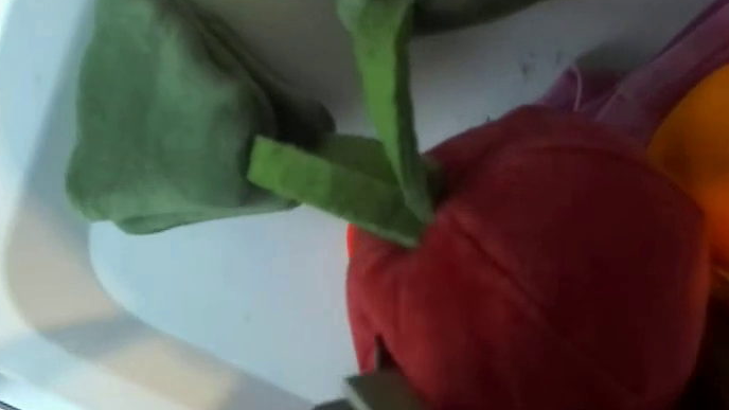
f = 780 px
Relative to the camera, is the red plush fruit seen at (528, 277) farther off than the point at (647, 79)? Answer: no
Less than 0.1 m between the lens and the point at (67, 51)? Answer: no
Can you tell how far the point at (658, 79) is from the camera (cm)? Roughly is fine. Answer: It's 19 cm away.
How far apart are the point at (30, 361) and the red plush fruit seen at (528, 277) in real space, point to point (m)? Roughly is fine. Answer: The distance is about 0.20 m.
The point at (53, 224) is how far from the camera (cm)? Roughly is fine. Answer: I'd say 24 cm.
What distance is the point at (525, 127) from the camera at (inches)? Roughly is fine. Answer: Looks like 6 in.
